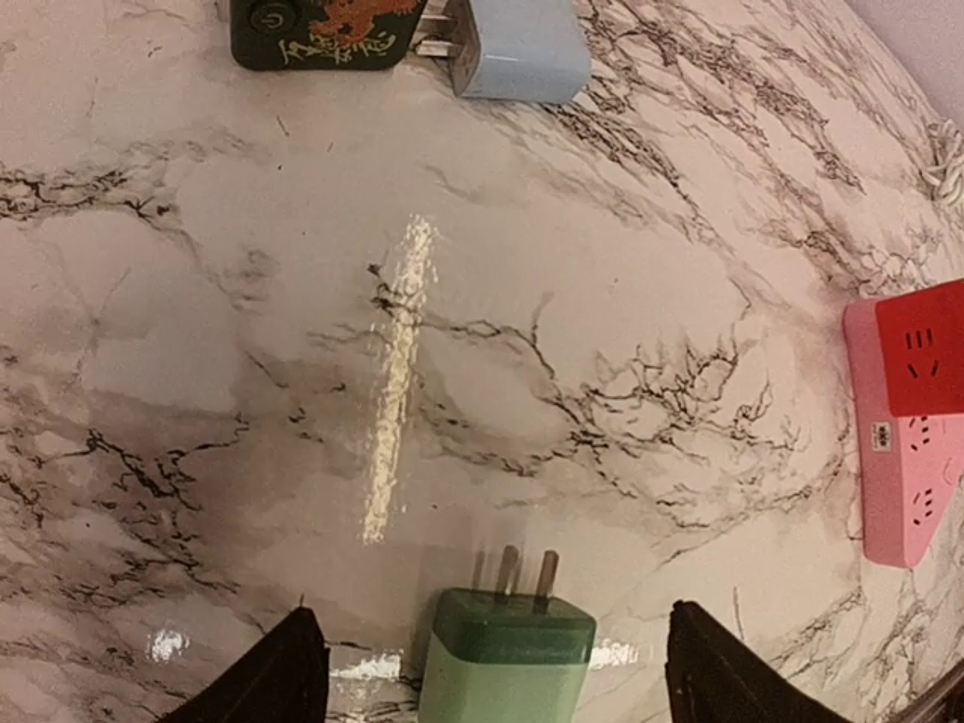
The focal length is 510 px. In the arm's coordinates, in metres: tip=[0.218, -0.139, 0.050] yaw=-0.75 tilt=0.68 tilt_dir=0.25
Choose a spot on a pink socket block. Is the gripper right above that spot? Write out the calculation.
Pink socket block: at (912, 455)
Where the gripper would land: (430, 579)
Offset right in the image ≈ 0.246 m
Offset up in the image ≈ 0.020 m
Image right, in the arm's axes = (cos(yaw), sin(yaw)) = (cos(-0.75), sin(-0.75)) = (0.732, -0.682)
Image up, in the arm's axes = (-sin(yaw), cos(yaw)) = (0.682, 0.732)
Move = offset right × image right + offset up × image up = 0.246 × (0.732, -0.682) + 0.020 × (0.682, 0.732) = (0.194, -0.153) m
New position = tip + move = (0.218, -0.139) + (0.194, -0.153) = (0.412, -0.292) m
Length of the move = √(0.194² + (-0.153)²) = 0.247 m
Lined up (within 0.02 m)? 0.247 ≥ 0.02, so no
